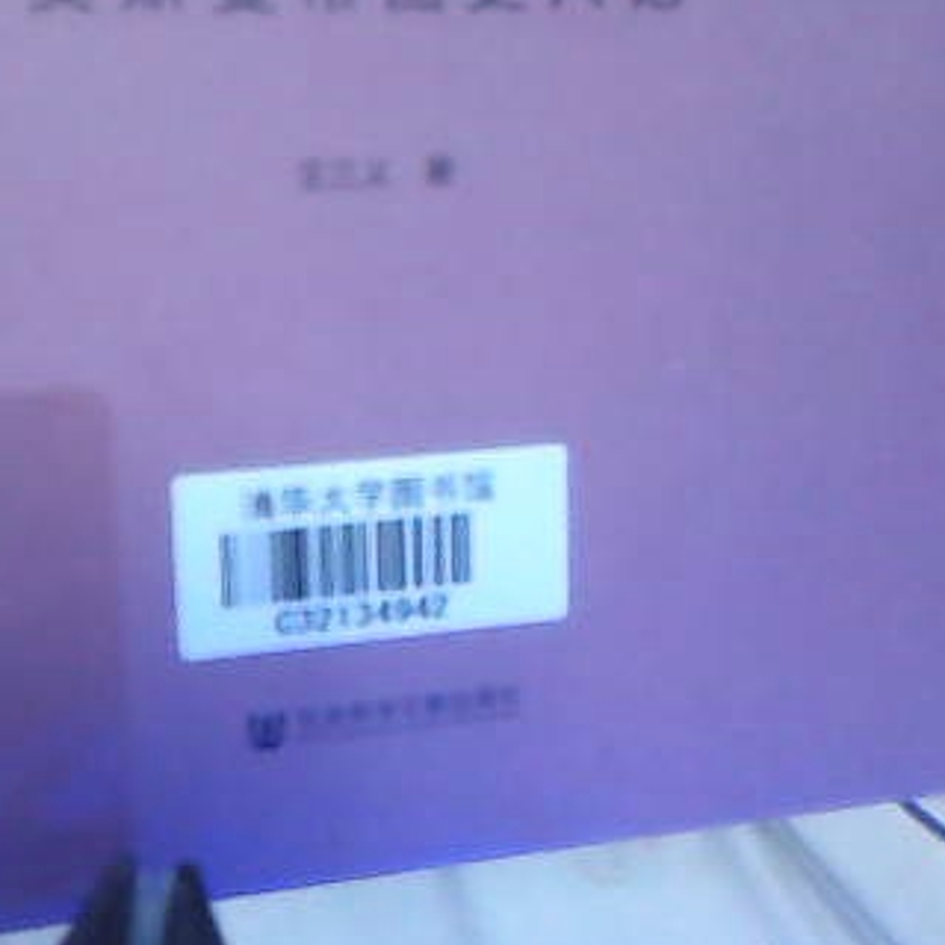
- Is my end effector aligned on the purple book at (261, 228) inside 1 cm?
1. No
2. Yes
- 1.
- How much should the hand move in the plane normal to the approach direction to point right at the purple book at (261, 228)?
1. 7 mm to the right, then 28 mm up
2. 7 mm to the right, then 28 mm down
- 1.
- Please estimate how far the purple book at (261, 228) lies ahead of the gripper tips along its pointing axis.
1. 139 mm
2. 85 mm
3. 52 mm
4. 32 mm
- 3.
